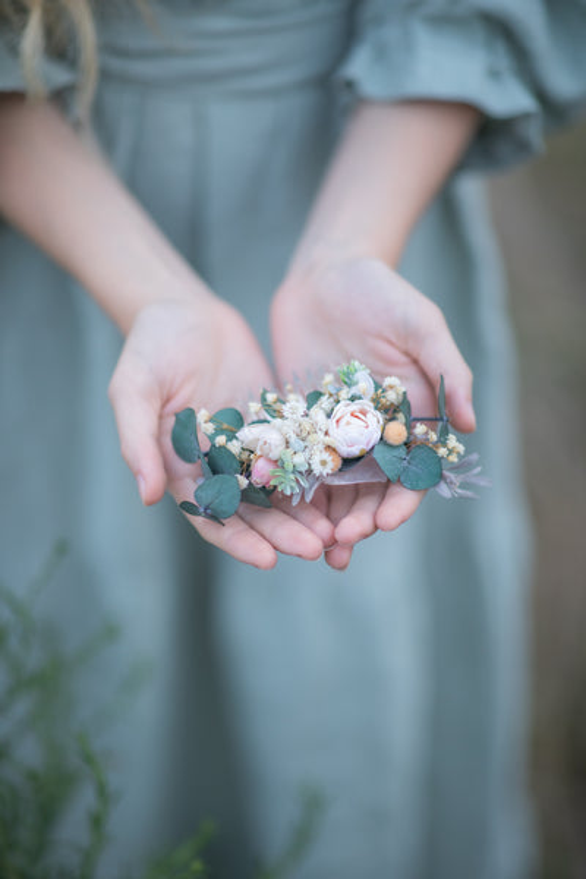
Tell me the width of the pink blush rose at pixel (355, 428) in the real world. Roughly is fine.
Around 25 mm.

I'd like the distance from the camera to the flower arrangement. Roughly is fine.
Around 420 mm.

